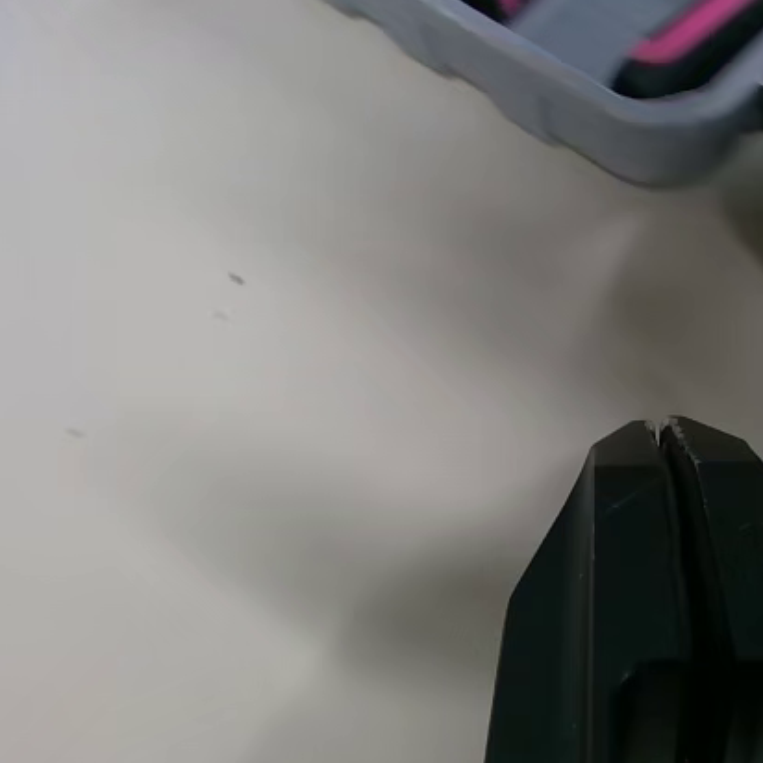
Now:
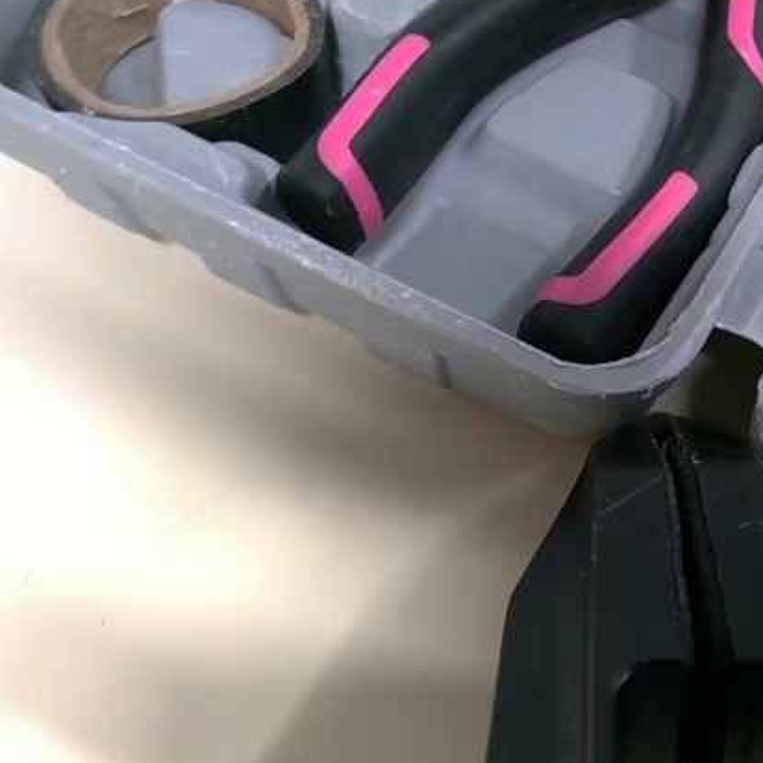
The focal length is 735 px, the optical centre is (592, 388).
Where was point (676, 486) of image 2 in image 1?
on the gripper
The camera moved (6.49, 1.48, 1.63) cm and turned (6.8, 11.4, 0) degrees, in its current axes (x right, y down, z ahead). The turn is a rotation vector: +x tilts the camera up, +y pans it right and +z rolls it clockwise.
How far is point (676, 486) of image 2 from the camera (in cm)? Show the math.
In image 1: it moves with the camera, so can't triangulate
Estimated depth ~ 7.3 cm
